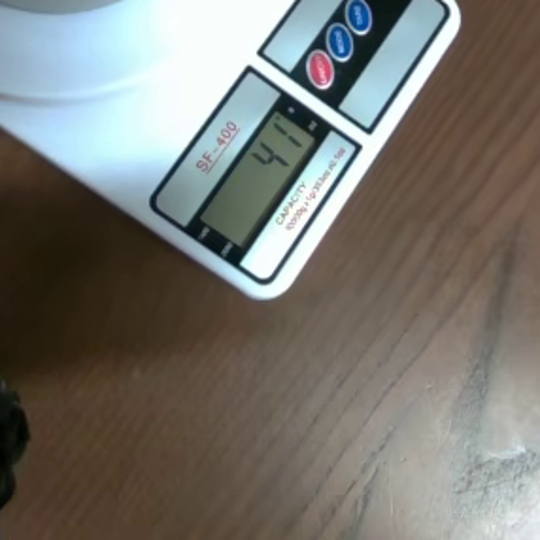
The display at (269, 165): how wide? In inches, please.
Maybe 0.7 in.
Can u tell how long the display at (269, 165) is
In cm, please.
around 5.2 cm
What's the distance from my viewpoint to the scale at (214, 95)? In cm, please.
Around 23.6 cm.
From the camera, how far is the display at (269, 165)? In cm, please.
Maybe 23.6 cm.
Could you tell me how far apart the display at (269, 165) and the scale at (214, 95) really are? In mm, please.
About 34 mm.
